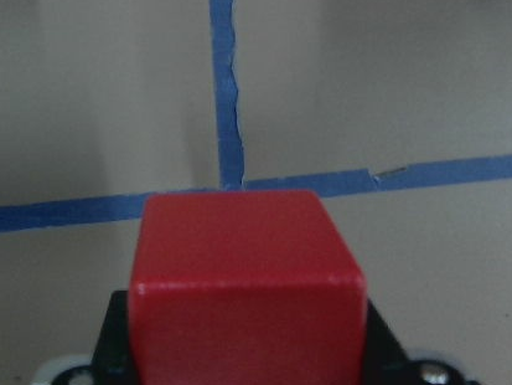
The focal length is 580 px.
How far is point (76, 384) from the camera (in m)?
0.11
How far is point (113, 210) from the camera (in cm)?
23.1
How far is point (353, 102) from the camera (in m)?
0.23
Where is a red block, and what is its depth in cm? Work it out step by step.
Location: (247, 303)
Edge pixels: (129, 300), (366, 300)
Size in pixels = 366 - 129 = 237 px
Real size ≈ 5.1 cm
Depth = focal length · real size / size in pixels = 580 · 5.1 / 237 = 12.5 cm
